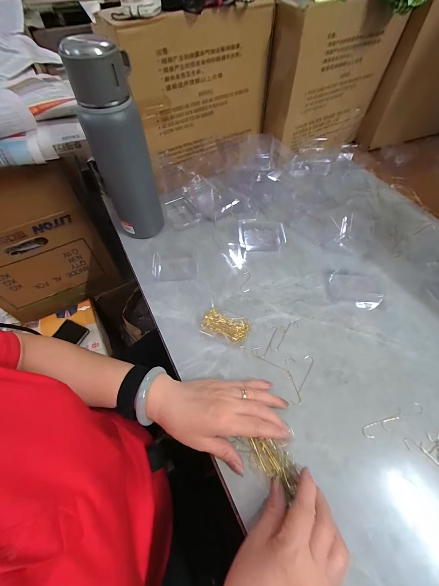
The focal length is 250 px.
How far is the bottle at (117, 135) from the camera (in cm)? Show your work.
Edges: (84, 34), (146, 238)
Actual size ≈ 34.2 cm
Size in the image = √((146 − 84)² + (238 − 34)²) = 213 px
Distance = focal length × actual size ÷ size in the image = 250 × 34.2 ÷ 213 = 40.1 cm
